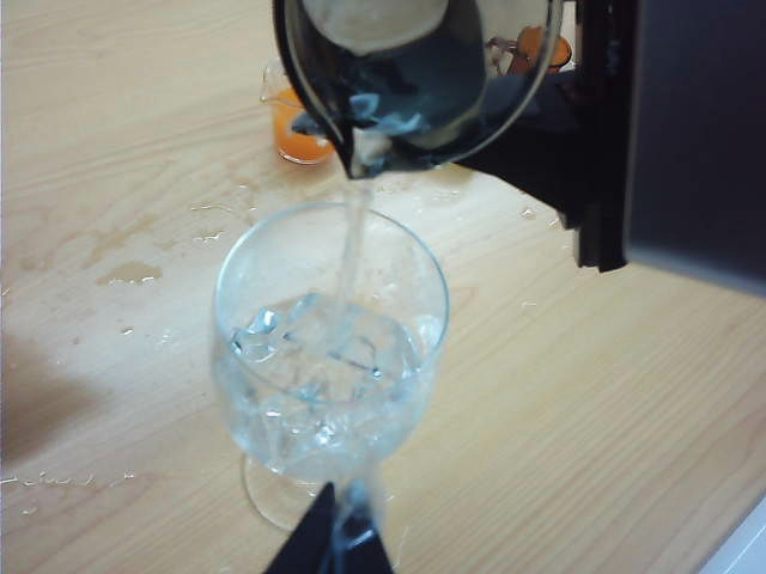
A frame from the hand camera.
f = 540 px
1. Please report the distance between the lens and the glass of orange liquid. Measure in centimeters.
40.5 cm
